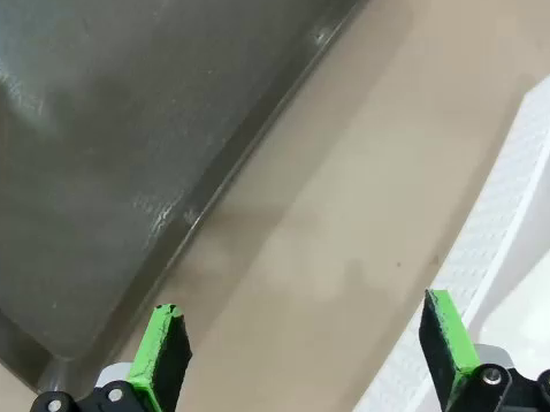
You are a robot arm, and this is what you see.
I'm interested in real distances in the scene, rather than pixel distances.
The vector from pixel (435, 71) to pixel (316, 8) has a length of 9.4 cm.
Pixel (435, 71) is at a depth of 27.0 cm.
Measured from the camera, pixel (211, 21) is 25.5 cm away.
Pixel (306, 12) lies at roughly 26.1 cm from the camera.
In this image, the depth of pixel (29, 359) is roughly 21.8 cm.
